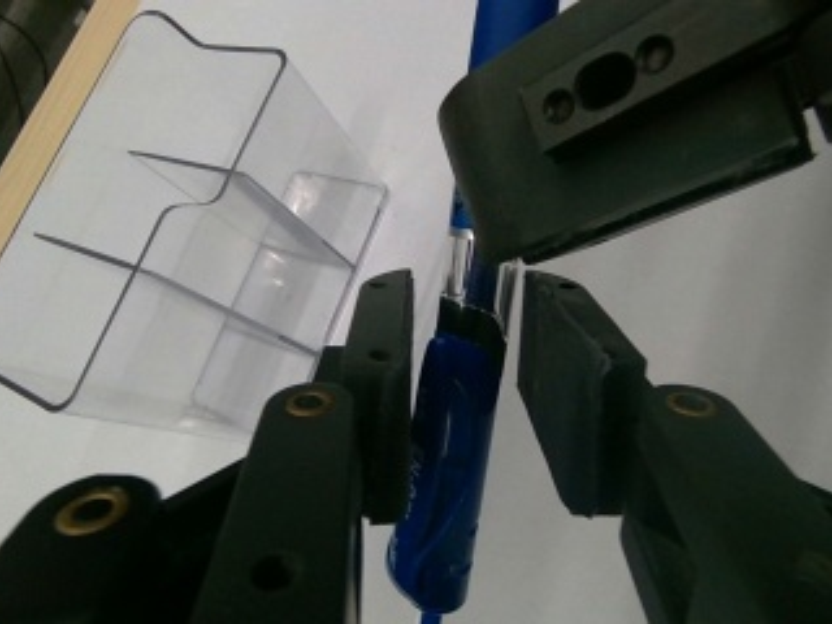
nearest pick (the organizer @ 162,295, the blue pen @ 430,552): blue pen
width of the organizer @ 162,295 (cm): 11.4
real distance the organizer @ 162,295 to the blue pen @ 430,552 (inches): 4.5
